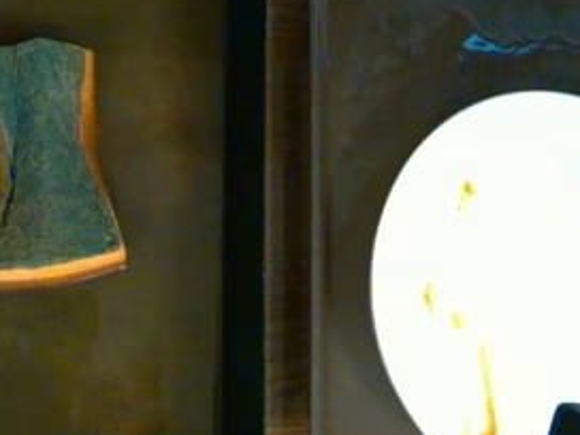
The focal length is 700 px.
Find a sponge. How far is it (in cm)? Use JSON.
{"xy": [41, 165], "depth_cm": 26.8}
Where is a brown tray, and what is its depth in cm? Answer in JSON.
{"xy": [344, 137], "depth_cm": 32.5}
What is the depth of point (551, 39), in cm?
35.9
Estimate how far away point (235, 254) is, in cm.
29.5
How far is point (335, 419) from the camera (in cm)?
30.2
